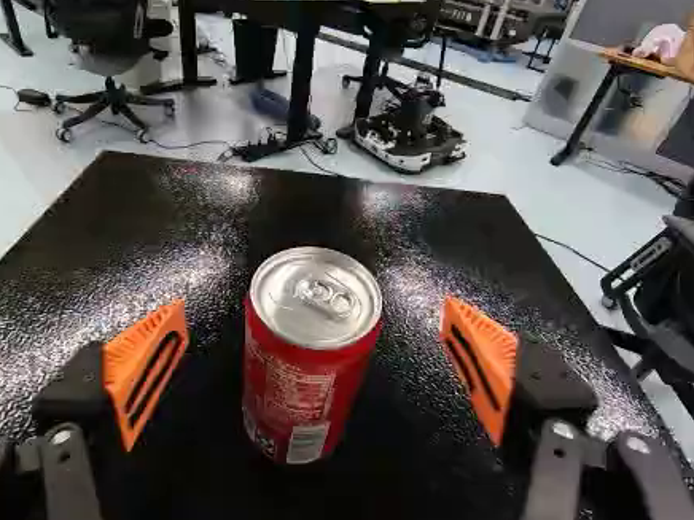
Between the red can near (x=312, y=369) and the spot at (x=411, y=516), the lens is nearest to the red can near (x=312, y=369).
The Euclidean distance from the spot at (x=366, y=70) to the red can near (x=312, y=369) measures 234.3cm.
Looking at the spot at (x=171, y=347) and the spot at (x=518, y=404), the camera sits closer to the spot at (x=518, y=404).
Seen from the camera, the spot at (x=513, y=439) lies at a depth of 13.0cm.
